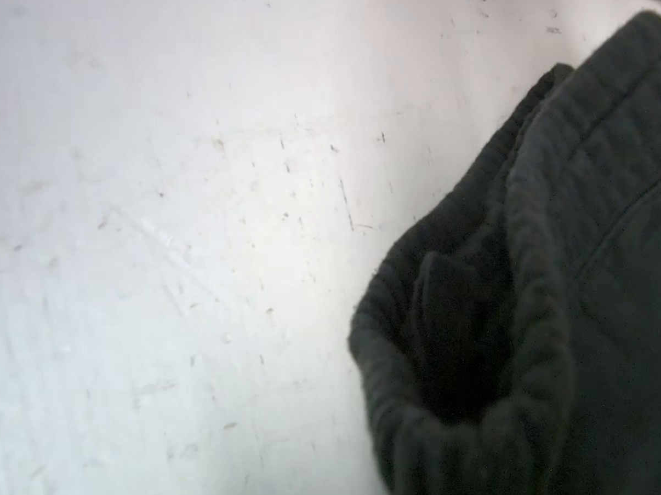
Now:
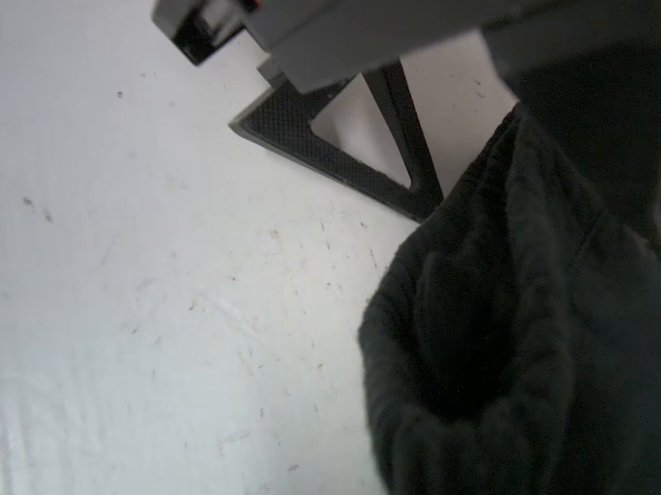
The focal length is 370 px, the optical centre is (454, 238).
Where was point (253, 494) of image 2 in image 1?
[177, 454]
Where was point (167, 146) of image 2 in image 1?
[72, 8]
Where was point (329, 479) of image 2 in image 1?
[273, 440]
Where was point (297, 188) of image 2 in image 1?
[252, 92]
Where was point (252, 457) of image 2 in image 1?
[178, 411]
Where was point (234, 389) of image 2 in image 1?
[158, 330]
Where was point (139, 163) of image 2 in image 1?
[28, 25]
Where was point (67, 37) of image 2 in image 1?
out of view
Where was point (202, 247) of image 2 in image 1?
[119, 149]
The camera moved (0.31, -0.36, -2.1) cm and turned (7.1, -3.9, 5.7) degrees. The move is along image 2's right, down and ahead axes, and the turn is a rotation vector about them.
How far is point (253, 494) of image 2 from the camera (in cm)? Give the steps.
Match in image 1: (177, 454)
Lens distortion: small, but non-square pixels can throw off triangulation
Depth ≈ 10.9 cm
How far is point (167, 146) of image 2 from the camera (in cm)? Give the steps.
Match in image 1: (72, 8)
Lens distortion: small, but non-square pixels can throw off triangulation
Depth ≈ 13.2 cm
